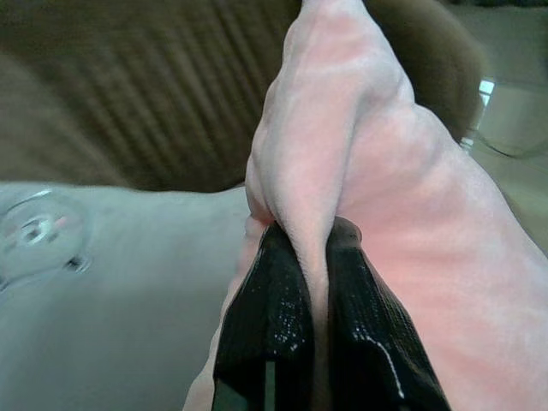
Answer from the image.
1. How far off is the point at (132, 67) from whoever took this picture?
about 503 millimeters
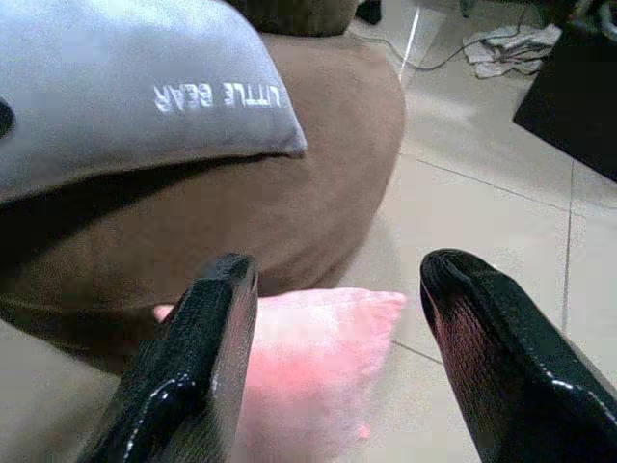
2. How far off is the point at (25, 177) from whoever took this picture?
about 343 millimeters
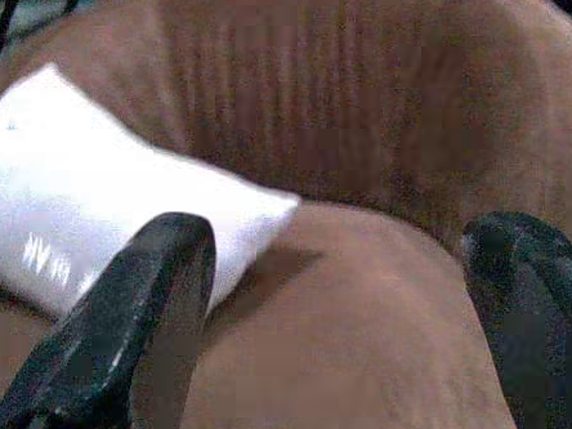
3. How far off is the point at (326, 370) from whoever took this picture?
about 516 millimeters
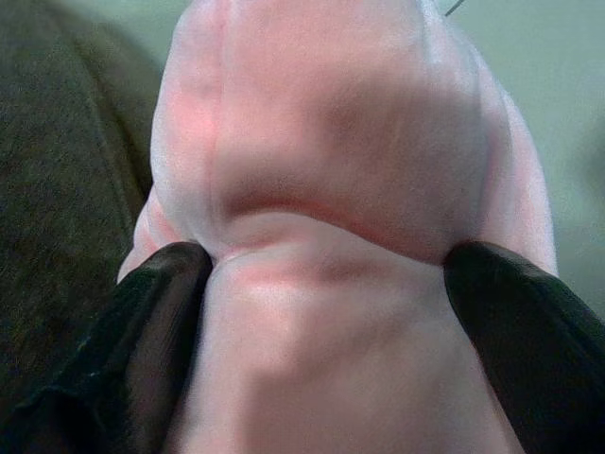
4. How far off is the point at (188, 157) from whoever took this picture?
about 87 millimeters
